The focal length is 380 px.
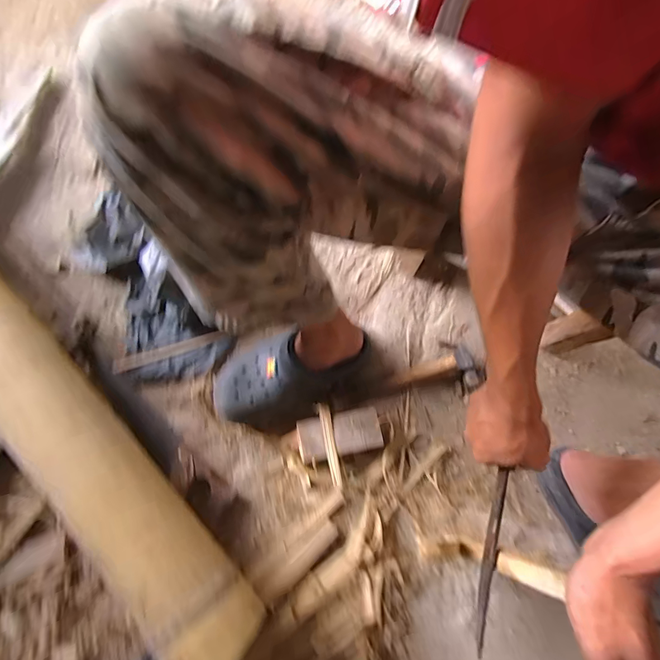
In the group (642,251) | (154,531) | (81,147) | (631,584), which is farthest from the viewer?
(81,147)

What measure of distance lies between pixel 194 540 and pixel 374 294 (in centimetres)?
47.8

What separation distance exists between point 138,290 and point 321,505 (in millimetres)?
484

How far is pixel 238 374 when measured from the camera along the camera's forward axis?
1.981 feet

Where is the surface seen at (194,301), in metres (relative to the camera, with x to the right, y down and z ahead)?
(-0.174, -0.036, 0.485)

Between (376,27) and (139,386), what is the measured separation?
3.020 feet

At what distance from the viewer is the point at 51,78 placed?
76.5 cm

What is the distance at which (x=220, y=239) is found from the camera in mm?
346

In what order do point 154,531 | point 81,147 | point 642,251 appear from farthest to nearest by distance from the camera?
point 81,147 > point 154,531 > point 642,251

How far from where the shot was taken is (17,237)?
0.71 m

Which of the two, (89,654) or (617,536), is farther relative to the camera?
(89,654)

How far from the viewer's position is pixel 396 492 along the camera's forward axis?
0.59 metres

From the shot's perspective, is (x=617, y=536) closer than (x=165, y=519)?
Yes

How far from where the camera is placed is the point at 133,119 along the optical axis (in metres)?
0.25

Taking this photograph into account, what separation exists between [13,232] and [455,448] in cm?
89.0

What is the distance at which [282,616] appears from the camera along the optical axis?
528mm

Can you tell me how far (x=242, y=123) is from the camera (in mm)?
267

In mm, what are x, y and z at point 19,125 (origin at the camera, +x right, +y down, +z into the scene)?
(-611, -403, 746)

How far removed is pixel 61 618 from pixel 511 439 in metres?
0.66

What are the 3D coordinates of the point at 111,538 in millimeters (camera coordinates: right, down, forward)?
(-254, 243, 442)

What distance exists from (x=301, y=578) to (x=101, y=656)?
0.30 meters

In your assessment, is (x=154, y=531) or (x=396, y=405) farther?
(x=396, y=405)

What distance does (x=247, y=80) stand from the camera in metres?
0.26
